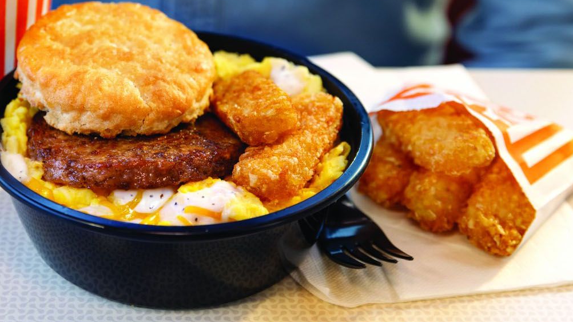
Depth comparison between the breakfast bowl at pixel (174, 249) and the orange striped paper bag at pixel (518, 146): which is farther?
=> The orange striped paper bag.
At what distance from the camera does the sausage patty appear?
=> 0.438 metres.
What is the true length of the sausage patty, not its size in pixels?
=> 0.082 metres.
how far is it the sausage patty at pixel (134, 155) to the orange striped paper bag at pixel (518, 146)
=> 0.172 metres.
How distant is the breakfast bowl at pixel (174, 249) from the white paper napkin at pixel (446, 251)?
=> 0.123 metres.
